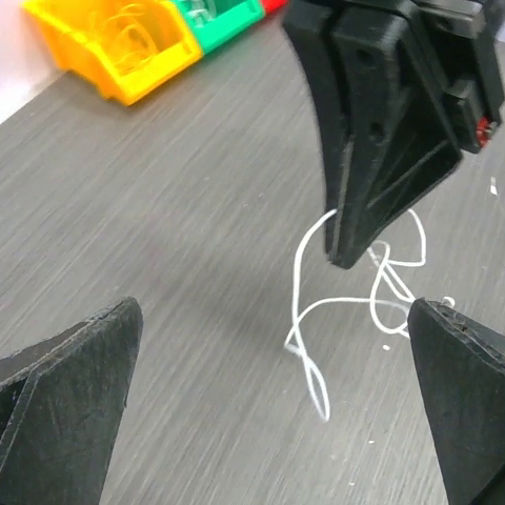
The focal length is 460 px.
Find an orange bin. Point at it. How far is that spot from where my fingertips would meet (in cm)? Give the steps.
Where the fingertips would meet: pixel (281, 309), depth ≈ 14.9 cm
Orange bin: pixel (122, 42), depth ≈ 62.5 cm
Ahead = object depth − fingertip depth = 62.5 − 14.9 = 47.6 cm
Right of the fingertips ≈ -23.0 cm
Down from the fingertips ≈ -31.0 cm
Total distance = √(ahead² + right² + down²) = √(47.6² + (-23.0)² + (-31.0)²) = 61.3 cm
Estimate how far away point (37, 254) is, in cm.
44.3
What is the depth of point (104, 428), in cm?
11.6
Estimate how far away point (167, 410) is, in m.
0.365
